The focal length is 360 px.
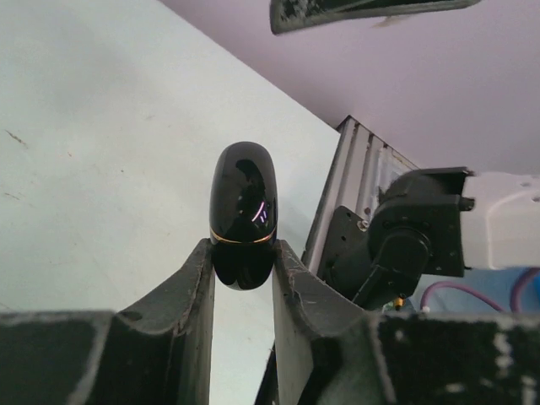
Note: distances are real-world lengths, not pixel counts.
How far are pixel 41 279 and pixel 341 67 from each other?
0.483 metres

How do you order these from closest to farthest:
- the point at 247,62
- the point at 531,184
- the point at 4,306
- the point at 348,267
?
the point at 4,306 < the point at 531,184 < the point at 348,267 < the point at 247,62

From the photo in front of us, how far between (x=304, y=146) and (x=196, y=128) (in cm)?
15.6

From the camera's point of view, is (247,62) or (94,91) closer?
(94,91)

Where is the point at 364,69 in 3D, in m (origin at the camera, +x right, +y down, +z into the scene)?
(0.139, -0.198, 0.546)

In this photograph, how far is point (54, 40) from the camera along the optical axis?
362mm

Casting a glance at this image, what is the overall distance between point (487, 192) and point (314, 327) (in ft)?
0.807

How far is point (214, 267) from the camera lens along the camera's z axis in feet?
0.398

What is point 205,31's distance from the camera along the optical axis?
562mm

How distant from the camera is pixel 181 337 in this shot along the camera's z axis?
62 mm

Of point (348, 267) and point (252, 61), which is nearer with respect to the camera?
point (348, 267)

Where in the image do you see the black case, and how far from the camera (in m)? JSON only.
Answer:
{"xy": [243, 198], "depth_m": 0.118}

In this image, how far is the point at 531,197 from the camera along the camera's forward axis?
242 mm

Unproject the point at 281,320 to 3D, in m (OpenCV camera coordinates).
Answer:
(0.003, 0.033, 0.103)

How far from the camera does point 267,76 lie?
58.8 centimetres

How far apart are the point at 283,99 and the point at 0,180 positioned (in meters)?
0.372

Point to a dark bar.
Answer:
(365, 11)

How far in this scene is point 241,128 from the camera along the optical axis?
441 mm

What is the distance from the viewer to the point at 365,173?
0.529m
